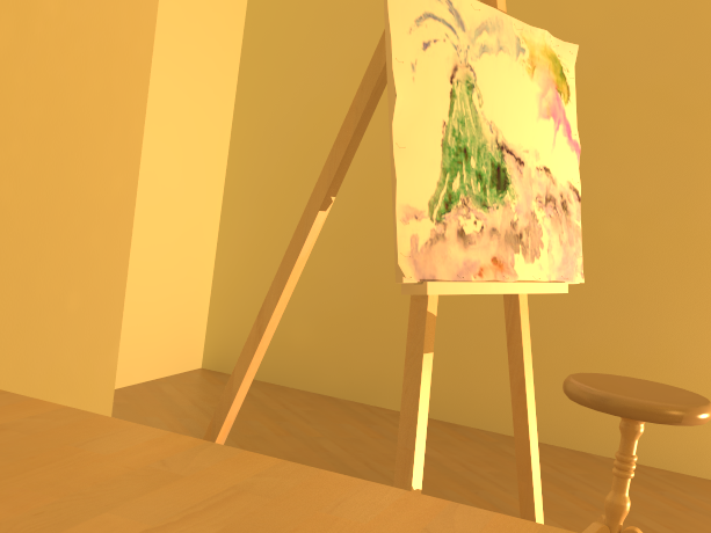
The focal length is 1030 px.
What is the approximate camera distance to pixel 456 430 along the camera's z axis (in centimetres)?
422

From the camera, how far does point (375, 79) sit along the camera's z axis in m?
2.89

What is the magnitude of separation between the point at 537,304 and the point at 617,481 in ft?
5.84

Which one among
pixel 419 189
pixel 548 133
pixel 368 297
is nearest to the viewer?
pixel 419 189

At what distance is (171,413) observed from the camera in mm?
3809

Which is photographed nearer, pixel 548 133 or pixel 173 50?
pixel 548 133

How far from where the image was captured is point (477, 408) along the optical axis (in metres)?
4.31

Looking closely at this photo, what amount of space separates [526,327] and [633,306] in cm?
130

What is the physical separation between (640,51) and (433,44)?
1864 millimetres

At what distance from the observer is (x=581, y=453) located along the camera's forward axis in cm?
413

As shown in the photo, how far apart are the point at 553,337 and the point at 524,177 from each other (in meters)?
1.50

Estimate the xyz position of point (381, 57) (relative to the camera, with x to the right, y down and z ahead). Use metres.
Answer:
(0.07, -0.58, 2.88)

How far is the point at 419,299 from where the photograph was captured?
2504 mm

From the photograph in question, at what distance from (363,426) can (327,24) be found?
68.6 inches

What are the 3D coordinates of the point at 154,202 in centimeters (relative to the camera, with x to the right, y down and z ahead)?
(-81, -26, 413)

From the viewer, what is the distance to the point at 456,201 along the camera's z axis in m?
2.52

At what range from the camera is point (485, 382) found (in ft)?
14.1

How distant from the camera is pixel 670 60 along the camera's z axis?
13.2ft

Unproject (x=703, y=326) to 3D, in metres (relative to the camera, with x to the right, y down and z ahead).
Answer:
(1.34, 0.23, 4.01)

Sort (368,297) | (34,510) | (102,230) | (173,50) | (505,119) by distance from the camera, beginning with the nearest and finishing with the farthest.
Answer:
1. (34,510)
2. (102,230)
3. (505,119)
4. (173,50)
5. (368,297)

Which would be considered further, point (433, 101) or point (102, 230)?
point (433, 101)

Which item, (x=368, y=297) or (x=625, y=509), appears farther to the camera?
(x=368, y=297)

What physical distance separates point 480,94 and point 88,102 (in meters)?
1.55
